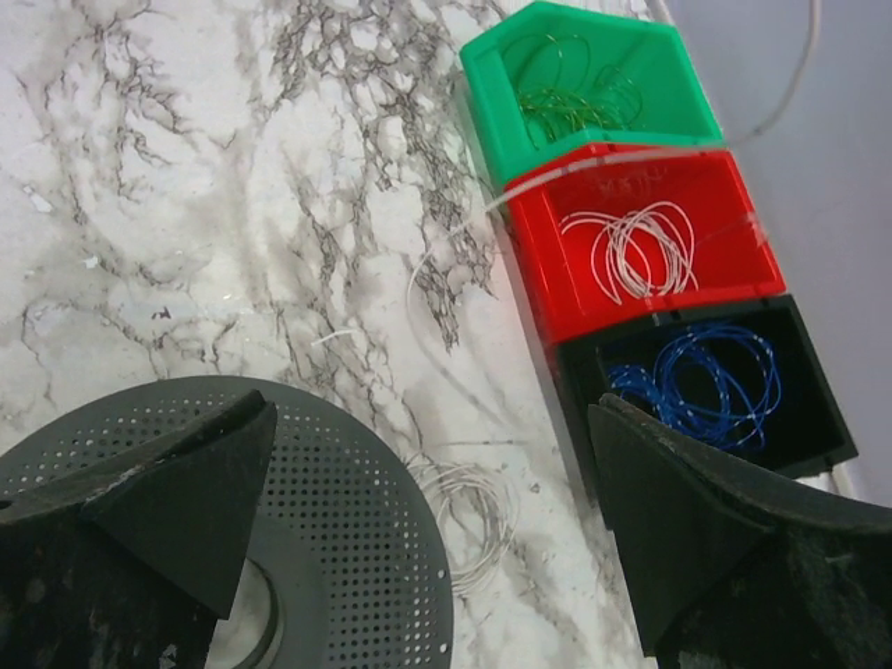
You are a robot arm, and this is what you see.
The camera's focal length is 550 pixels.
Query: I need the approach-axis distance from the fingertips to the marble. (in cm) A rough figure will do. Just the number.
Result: 22
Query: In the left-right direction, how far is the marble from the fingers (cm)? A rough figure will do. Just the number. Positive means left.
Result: 13
